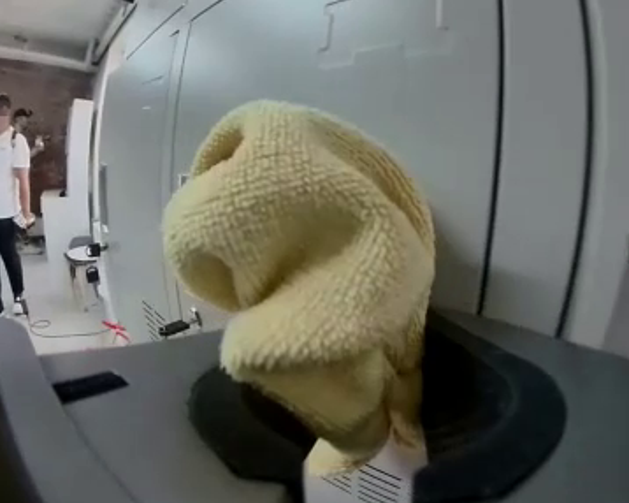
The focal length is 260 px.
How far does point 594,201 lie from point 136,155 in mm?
424

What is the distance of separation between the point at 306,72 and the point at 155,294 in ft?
1.045

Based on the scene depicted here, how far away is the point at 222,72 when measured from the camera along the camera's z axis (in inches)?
6.55

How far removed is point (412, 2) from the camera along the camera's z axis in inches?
2.88

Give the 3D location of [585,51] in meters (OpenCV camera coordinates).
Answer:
(0.086, -0.060, 0.040)

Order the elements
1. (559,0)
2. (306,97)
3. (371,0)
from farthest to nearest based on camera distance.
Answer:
(306,97) > (371,0) > (559,0)

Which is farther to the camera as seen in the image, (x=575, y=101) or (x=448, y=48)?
(x=448, y=48)

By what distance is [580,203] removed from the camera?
0.058 metres

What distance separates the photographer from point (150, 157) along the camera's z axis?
0.277 meters

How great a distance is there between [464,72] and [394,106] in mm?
31

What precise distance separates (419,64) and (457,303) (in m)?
0.097

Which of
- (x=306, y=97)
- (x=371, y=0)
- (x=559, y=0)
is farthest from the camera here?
(x=306, y=97)

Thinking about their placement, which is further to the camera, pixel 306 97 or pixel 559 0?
pixel 306 97

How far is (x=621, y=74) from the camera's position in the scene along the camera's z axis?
3.5 cm

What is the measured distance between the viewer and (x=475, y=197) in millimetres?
81

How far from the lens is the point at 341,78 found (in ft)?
0.343

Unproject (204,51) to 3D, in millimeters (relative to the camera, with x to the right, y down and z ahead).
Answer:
(-102, -156, 181)

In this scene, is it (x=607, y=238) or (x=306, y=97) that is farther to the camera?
(x=306, y=97)

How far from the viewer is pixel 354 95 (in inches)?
4.04

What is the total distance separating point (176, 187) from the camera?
23.7 cm

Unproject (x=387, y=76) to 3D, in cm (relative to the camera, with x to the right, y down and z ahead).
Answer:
(2.8, -7.1, 9.0)

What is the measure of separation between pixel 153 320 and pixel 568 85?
1.490ft

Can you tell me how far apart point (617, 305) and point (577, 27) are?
9.9 centimetres
